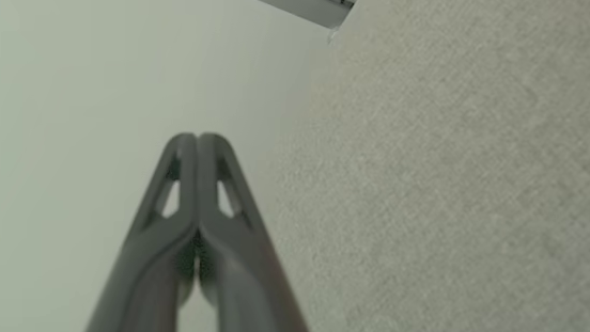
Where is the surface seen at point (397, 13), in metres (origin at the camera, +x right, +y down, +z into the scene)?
(0.063, -0.098, 0.339)

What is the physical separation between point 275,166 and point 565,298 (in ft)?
0.891

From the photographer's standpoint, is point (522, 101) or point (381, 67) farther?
point (381, 67)

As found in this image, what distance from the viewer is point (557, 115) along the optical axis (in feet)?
0.682

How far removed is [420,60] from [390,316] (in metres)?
0.135

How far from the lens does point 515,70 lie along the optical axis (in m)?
0.232

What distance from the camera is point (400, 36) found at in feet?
1.067

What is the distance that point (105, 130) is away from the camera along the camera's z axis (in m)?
0.789

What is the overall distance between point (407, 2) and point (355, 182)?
0.119 meters

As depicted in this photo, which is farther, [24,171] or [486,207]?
[24,171]

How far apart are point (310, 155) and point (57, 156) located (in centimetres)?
58.3

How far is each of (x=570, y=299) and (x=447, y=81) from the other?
11.9cm

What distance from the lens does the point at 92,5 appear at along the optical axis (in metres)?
0.655

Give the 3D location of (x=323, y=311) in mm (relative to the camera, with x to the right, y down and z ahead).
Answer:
(14, 79, 301)

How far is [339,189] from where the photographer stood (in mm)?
328

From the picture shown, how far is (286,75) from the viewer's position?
30.33 inches

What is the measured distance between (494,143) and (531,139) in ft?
0.058

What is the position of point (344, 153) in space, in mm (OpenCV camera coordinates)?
(29, -9, 335)

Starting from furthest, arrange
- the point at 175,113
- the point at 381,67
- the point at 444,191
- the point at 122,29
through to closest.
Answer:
the point at 175,113 → the point at 122,29 → the point at 381,67 → the point at 444,191

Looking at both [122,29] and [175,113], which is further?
[175,113]

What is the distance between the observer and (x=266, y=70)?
2.496 ft

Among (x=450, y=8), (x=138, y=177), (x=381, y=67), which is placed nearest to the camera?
(x=450, y=8)

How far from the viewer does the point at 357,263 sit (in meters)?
0.286
